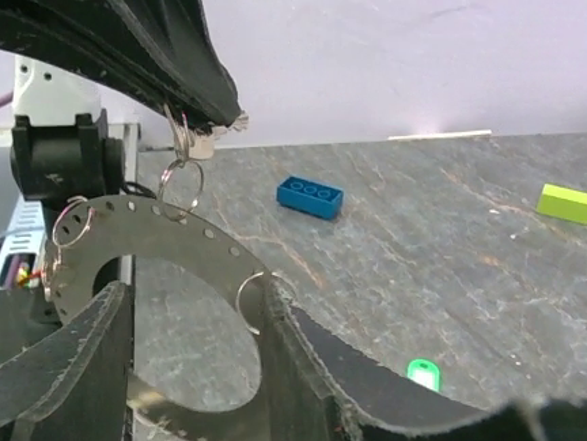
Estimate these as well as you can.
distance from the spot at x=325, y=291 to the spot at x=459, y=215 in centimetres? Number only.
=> 20.6
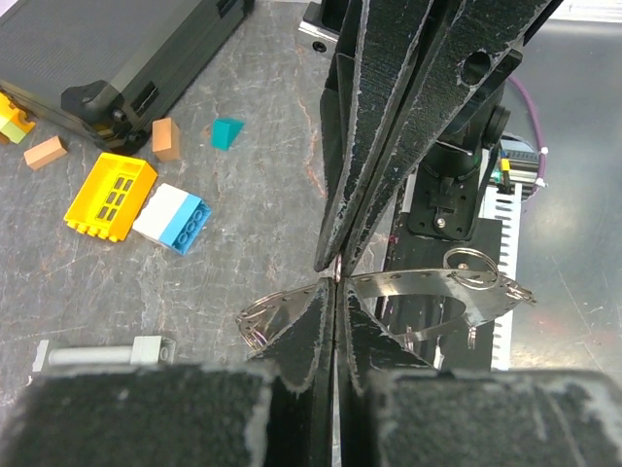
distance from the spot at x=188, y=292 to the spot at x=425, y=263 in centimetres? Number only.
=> 26.4
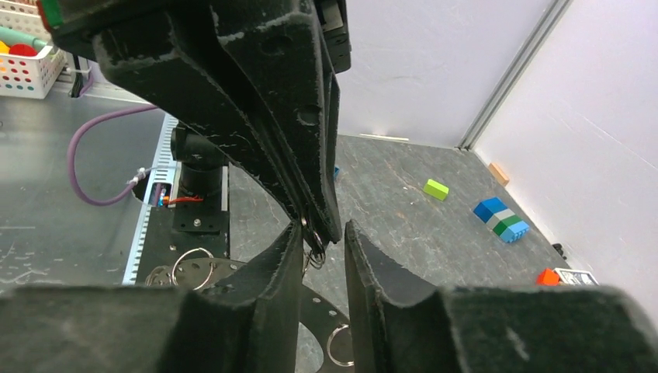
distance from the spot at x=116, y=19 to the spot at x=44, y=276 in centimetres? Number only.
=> 45.8
